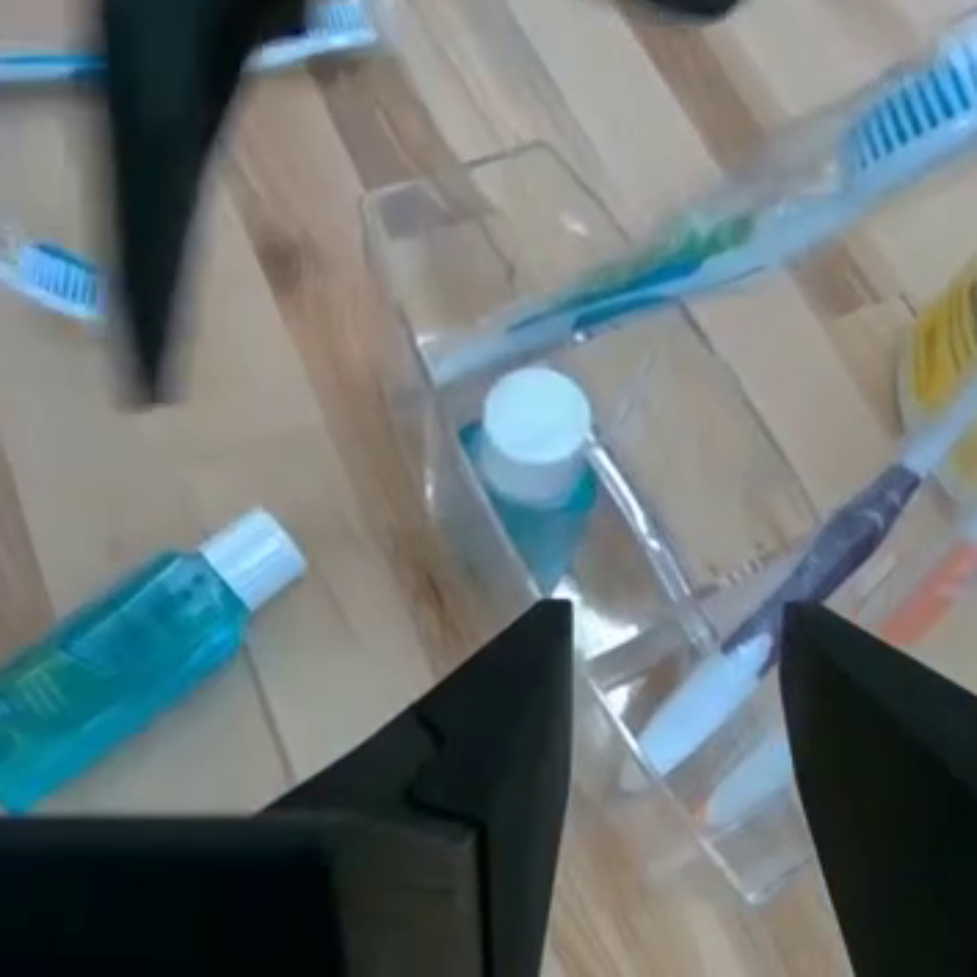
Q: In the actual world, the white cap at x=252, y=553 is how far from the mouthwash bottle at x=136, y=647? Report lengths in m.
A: 0.036 m
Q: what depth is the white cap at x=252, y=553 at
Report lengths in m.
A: 0.241 m
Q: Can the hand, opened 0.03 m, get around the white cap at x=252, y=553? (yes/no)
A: Yes
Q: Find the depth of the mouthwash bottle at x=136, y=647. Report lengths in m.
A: 0.226 m
